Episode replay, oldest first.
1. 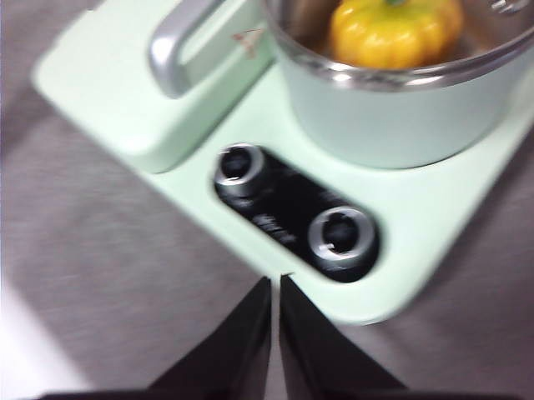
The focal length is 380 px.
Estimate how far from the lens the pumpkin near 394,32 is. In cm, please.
approximately 23.0 cm
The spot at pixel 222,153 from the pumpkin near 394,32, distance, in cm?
approximately 13.2 cm
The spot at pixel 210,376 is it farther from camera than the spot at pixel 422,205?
no
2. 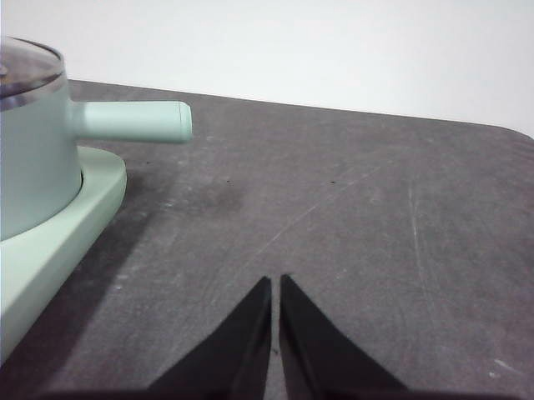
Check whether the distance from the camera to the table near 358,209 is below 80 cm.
yes
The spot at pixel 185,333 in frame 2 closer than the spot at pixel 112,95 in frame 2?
yes
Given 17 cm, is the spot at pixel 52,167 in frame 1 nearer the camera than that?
no
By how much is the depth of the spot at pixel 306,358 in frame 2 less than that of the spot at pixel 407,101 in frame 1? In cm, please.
11.0 cm
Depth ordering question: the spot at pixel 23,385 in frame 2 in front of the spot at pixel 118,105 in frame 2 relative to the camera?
yes
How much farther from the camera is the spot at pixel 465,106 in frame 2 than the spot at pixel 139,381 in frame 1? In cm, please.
40.4 cm
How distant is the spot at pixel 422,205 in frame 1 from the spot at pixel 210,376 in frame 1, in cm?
approximately 19.5 cm
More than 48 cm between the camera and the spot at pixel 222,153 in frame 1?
no
